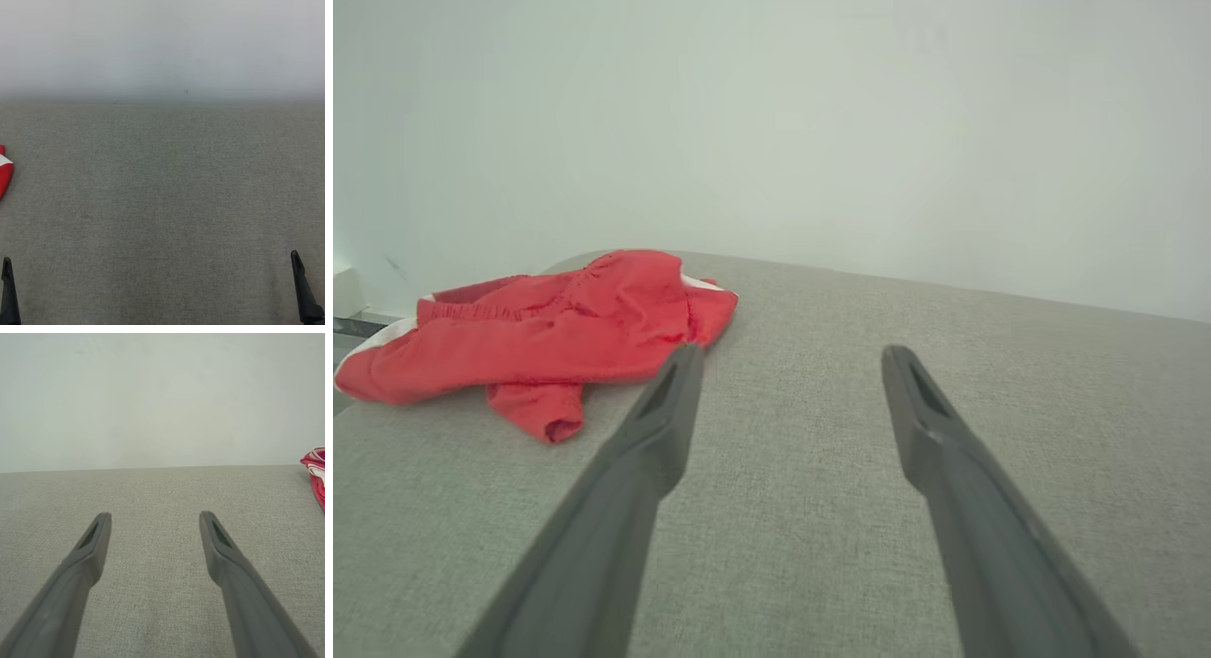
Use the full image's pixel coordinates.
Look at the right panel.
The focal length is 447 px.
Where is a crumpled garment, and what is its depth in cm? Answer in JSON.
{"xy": [555, 326], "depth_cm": 29.5}
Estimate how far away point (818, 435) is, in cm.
26.0
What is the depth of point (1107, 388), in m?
0.313
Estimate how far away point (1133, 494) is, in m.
0.236
